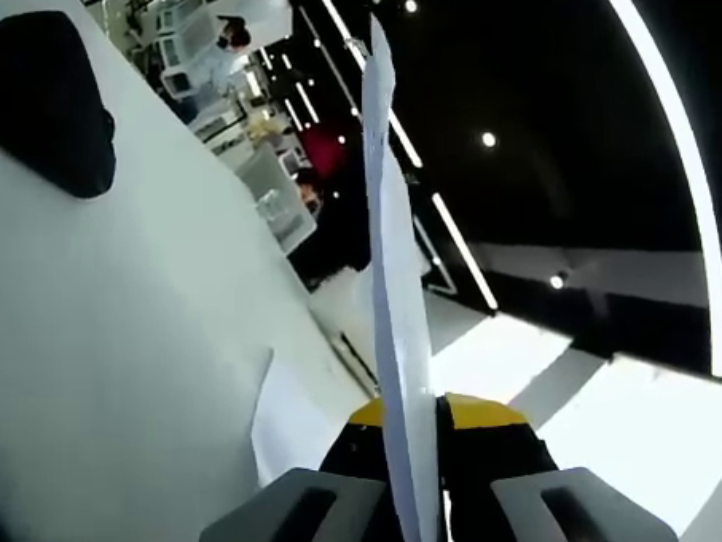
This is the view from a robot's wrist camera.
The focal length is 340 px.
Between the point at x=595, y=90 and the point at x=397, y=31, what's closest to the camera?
the point at x=595, y=90
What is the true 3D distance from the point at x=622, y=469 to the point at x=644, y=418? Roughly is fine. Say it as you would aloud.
fifty-four centimetres
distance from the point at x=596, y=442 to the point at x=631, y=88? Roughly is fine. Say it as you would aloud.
two hundred seventy-eight centimetres
